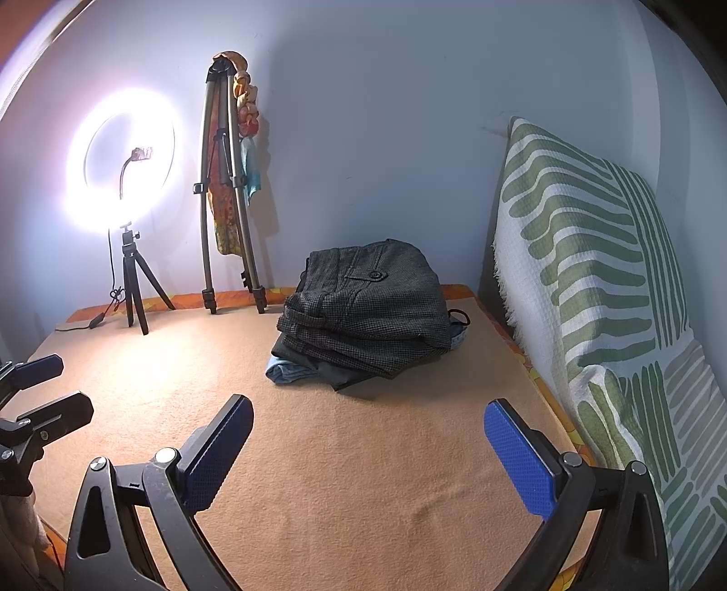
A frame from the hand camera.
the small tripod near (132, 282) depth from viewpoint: 40.5 centimeters
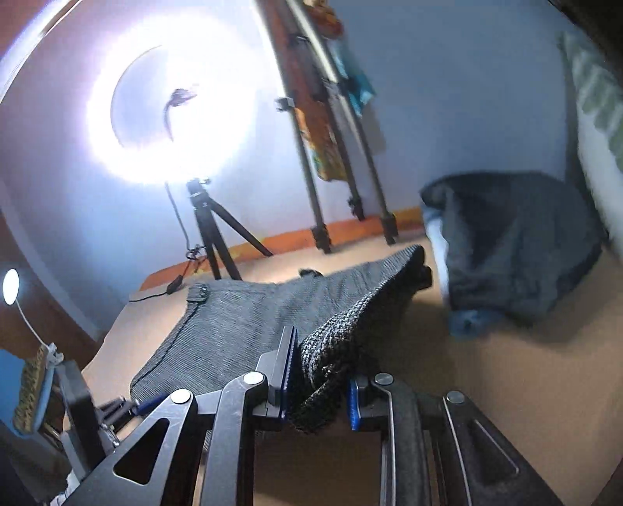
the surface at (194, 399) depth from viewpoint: 6.6 centimeters
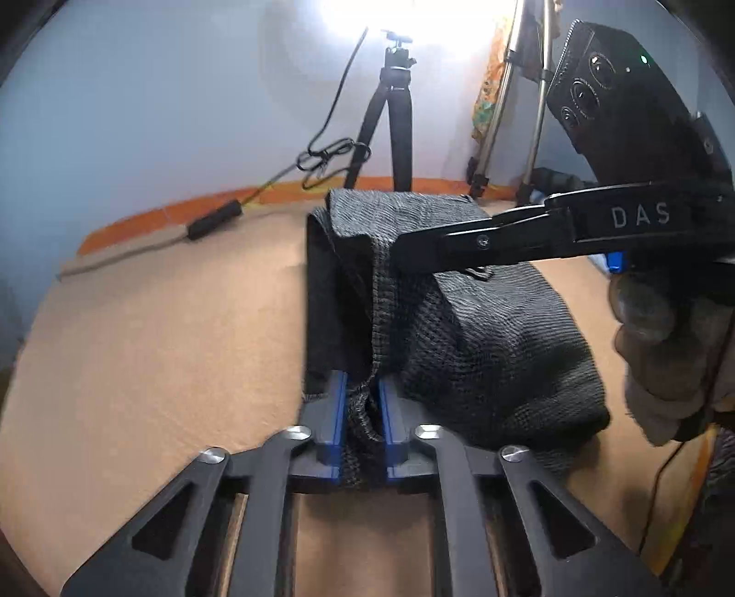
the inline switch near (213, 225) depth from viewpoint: 27.8 centimeters
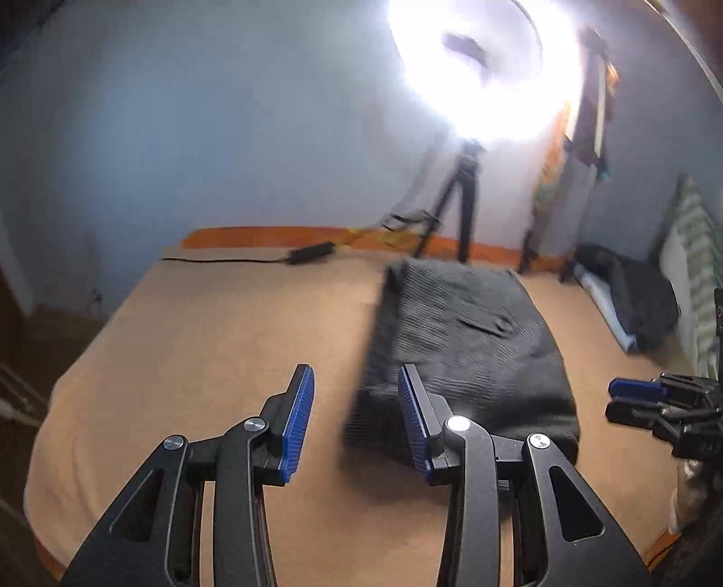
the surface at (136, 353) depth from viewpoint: 24.1 centimeters
